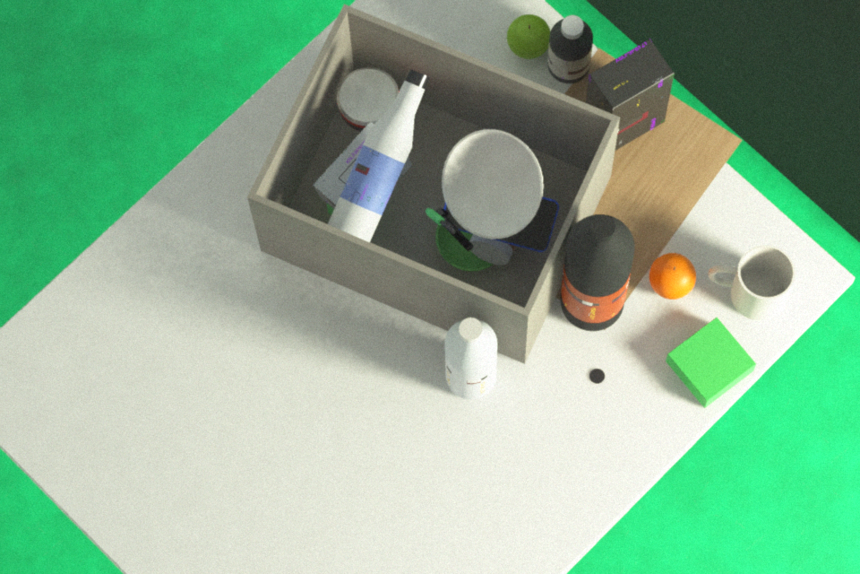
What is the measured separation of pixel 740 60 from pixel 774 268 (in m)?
0.70

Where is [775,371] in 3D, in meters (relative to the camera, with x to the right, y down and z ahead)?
(0.576, 0.141, 4.137)

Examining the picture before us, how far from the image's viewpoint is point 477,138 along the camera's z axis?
328.4cm

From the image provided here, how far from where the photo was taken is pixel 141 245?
11.316ft

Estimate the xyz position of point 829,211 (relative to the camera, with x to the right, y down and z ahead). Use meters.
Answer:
(0.678, -0.128, 4.200)

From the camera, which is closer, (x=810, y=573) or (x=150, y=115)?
(x=810, y=573)

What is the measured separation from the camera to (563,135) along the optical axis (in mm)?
3383

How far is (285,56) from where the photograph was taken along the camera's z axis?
432.6 centimetres

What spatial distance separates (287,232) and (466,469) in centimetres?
40.0

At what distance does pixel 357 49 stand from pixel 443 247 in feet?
0.98

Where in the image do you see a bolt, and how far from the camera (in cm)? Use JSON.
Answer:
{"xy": [458, 233], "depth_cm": 329.4}

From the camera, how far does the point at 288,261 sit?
11.252ft

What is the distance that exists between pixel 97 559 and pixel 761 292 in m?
1.27

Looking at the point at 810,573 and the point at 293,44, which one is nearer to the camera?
the point at 810,573

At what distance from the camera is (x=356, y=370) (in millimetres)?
3388

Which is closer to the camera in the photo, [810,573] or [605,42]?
[810,573]

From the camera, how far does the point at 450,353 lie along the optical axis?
3228 mm

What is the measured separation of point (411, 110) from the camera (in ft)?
10.67

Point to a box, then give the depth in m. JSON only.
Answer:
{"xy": [632, 91], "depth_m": 3.316}
